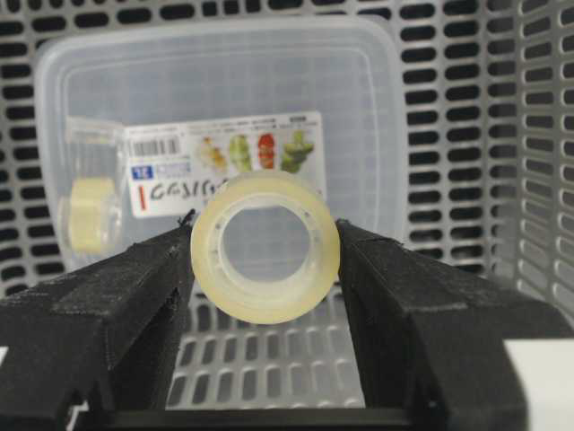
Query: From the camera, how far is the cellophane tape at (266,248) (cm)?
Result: Around 34.0 cm.
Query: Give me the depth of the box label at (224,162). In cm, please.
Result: It's roughly 32.5 cm from the lens.
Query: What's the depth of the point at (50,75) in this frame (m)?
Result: Looks like 0.313 m.
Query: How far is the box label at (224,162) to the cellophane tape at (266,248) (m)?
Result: Around 0.057 m, point to point.
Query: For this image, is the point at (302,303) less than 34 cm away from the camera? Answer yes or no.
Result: yes
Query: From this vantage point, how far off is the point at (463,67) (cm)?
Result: Around 39.6 cm.
